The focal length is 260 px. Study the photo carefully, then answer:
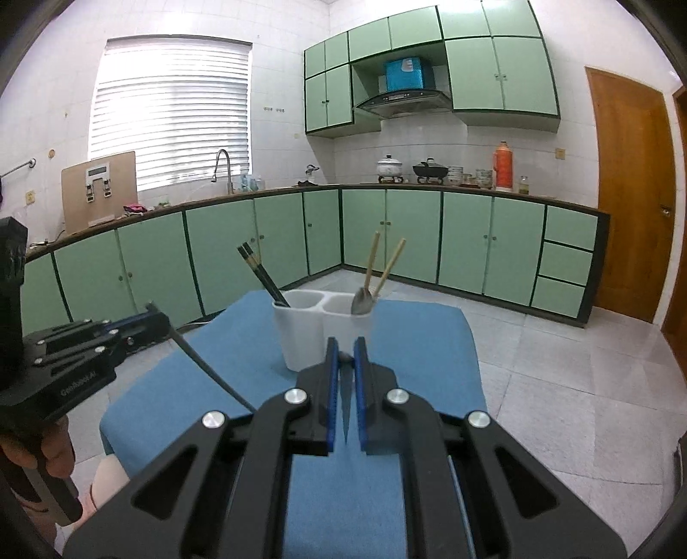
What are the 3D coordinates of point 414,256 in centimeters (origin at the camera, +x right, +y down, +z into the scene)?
(51.9, -18.7, 195.0)

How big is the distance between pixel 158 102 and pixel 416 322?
7.334 feet

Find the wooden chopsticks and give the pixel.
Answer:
[390,264]

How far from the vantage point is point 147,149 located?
52.08 inches

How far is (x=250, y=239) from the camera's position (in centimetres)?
164.6

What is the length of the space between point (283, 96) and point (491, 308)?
2.593 meters

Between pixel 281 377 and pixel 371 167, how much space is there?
251.6cm

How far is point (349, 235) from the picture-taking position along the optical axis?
2301 millimetres

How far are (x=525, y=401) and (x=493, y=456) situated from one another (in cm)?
115.4

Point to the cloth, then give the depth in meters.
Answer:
(421,344), 0.475 meters

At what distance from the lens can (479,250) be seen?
1.591 meters

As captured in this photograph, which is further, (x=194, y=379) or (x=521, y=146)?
(x=521, y=146)

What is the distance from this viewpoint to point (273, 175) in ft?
7.373

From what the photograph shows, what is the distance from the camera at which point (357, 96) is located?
1.948 meters

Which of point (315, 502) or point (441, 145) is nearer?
point (315, 502)

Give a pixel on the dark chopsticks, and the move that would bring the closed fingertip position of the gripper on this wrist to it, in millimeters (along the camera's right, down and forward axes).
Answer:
(260, 275), offset (-127, -45, 244)

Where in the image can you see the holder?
(322,336)

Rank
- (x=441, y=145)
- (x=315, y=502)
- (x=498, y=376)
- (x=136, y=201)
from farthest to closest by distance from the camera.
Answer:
(x=441, y=145) > (x=136, y=201) > (x=498, y=376) > (x=315, y=502)

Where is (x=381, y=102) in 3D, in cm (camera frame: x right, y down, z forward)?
(28.3, -144.2, 176.5)

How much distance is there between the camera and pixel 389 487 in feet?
0.718

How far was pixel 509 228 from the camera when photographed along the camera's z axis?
140.8 centimetres

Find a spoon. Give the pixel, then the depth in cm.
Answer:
(363,299), 34.7 cm
